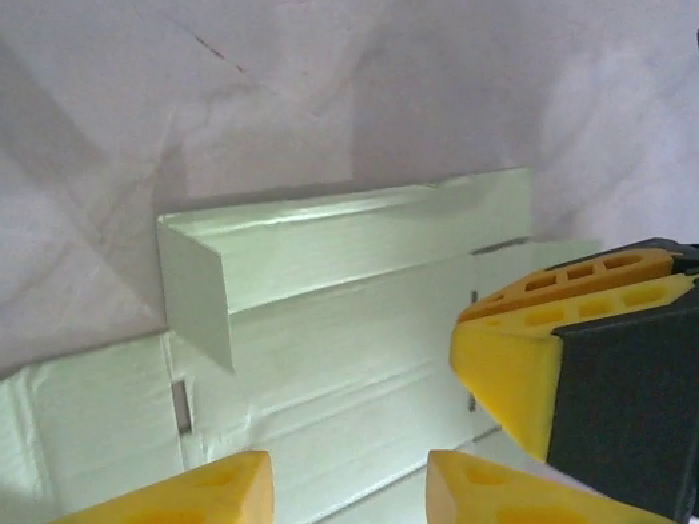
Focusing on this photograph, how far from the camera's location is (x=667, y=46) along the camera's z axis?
327mm

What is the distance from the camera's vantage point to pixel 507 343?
5.22 inches

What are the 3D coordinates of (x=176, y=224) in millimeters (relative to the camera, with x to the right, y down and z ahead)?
(-55, -12, 166)

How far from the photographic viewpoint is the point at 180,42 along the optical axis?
16.0 cm

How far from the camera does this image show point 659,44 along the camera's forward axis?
322 millimetres

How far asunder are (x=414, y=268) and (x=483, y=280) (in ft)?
0.156

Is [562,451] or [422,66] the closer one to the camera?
[562,451]

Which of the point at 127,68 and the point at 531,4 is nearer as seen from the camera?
the point at 127,68

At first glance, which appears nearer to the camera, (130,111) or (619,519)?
(619,519)

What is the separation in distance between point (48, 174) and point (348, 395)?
0.138 meters

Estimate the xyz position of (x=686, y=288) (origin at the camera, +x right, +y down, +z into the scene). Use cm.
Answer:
(8.1, 0.6, 12.5)

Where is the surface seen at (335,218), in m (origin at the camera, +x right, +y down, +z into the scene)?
(-0.005, -0.017, 0.203)

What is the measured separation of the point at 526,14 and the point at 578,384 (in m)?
0.194

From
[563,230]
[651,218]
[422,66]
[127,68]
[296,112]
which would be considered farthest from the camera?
[651,218]

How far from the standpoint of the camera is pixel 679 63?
0.340 metres

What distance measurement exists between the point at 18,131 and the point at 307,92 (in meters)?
0.092

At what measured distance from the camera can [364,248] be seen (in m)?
0.213

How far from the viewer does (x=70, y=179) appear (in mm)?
148

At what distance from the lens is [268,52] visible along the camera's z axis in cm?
17.7

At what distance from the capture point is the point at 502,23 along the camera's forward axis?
0.240m

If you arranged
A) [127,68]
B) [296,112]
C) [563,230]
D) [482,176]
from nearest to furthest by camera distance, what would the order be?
[127,68] < [296,112] < [482,176] < [563,230]

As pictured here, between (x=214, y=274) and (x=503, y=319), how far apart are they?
8.6cm
